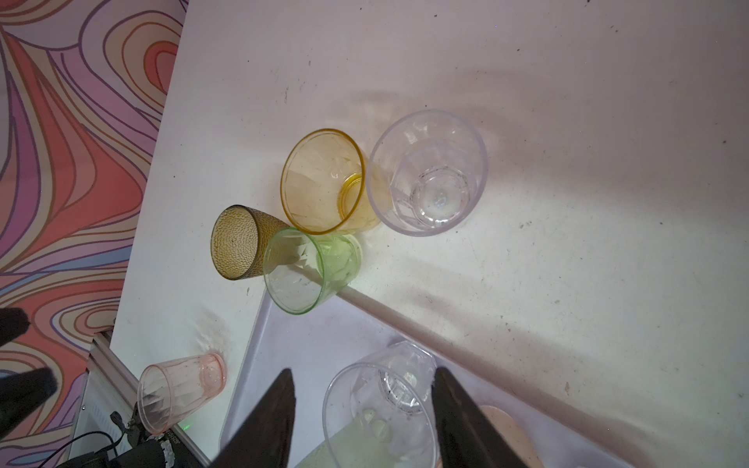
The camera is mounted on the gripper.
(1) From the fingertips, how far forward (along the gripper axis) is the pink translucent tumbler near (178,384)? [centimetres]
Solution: Estimated 14.9cm.
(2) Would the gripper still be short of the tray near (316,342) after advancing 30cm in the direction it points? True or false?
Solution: false
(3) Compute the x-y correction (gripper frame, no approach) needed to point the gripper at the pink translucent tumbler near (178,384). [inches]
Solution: It's 9.1in to the left and 8.4in down.
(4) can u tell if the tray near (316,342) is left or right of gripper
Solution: I'd say left.
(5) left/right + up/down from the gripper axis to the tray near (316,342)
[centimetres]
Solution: Move 5.6cm to the left and 15.7cm down.
